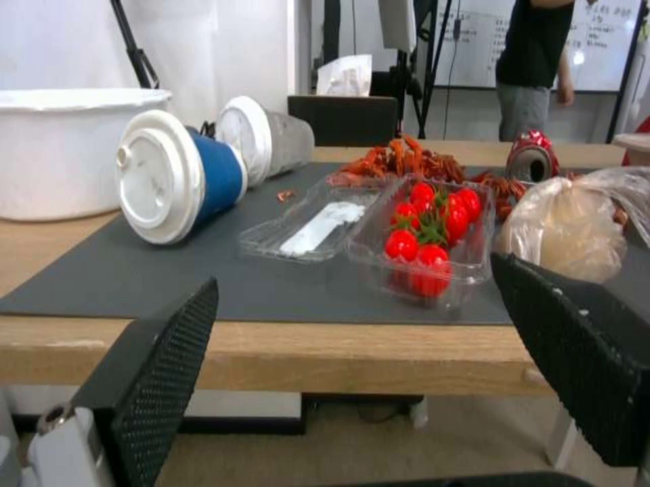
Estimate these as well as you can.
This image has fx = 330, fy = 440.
[request] To grasp the white lid near <161, 176>, what opening width is needed? (in metres) Round it. Just the number.
[reply] 0.08
[request] How much distance separates the camera from the white lid near <161, 176>? (in metres) Round it. Just the number.
[reply] 0.28
